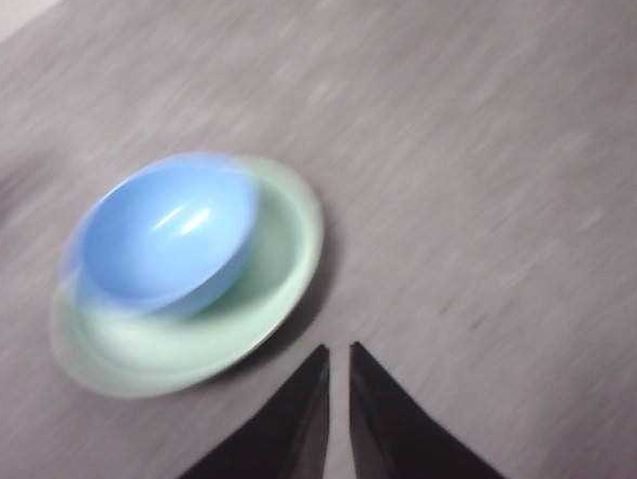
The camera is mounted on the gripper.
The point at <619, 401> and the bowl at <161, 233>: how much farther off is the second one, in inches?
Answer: Looks like 5.3 inches.
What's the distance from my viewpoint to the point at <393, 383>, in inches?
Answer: Roughly 3.9 inches.
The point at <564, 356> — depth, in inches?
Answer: 12.0 inches.
